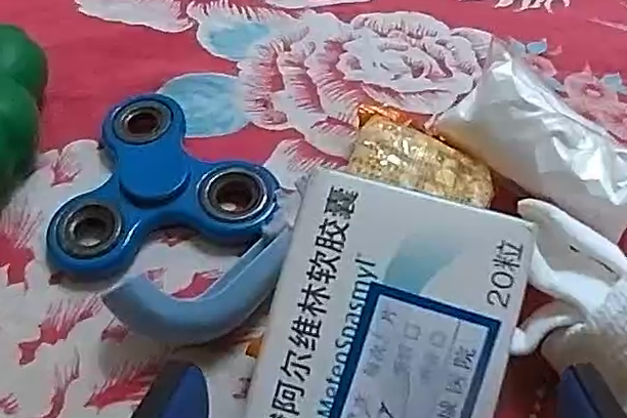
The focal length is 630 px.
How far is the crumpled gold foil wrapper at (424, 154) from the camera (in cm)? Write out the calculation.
Actual size: about 4.4 cm
Endpoints: (355, 136), (491, 173)
Size in the image = sqrt((491 - 355)^2 + (173 - 136)^2) = 141 px
Depth = focal length * actual size / size in the image = 630 * 4.4 / 141 = 19.7 cm
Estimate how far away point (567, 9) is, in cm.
29.5
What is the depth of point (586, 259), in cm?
15.5
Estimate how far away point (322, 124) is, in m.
0.219
